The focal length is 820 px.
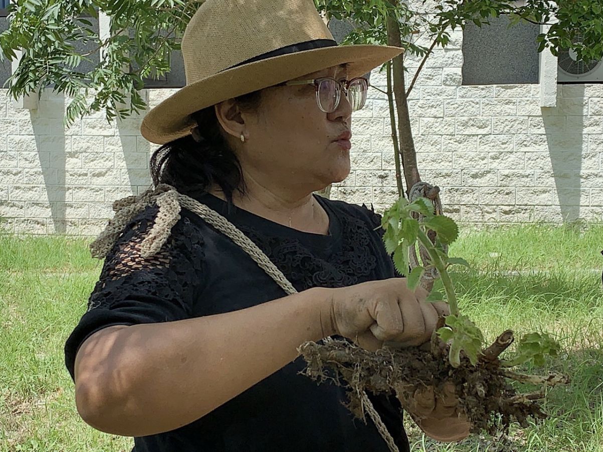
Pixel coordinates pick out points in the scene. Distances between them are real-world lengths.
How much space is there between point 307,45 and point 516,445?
7.76 ft

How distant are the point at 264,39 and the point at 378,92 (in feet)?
21.4

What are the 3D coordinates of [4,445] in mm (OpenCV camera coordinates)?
(-1310, 968, 3594)

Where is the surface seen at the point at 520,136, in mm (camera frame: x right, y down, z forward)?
(2175, -892, 8122)

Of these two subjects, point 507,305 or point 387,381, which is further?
point 507,305

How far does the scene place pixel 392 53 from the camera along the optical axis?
2.14 meters

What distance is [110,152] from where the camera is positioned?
28.0ft

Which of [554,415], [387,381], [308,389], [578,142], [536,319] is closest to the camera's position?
[387,381]

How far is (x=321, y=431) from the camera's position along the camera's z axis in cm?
169

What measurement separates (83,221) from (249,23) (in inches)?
286

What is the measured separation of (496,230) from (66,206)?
4.49 m

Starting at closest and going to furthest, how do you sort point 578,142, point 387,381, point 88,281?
point 387,381
point 88,281
point 578,142

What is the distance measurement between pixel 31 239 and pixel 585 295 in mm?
5521

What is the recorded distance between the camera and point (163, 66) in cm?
497

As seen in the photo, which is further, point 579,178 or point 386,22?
point 579,178

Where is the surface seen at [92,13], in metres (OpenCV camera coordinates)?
(-1.00, -1.02, 3.92)

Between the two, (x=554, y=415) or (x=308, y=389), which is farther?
(x=554, y=415)

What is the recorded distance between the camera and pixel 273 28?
71.5 inches

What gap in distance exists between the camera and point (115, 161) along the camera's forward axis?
853 cm

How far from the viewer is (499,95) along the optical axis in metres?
8.08

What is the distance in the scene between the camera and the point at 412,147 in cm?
495

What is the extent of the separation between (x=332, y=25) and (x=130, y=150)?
2441 mm

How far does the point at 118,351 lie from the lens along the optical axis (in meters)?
1.35
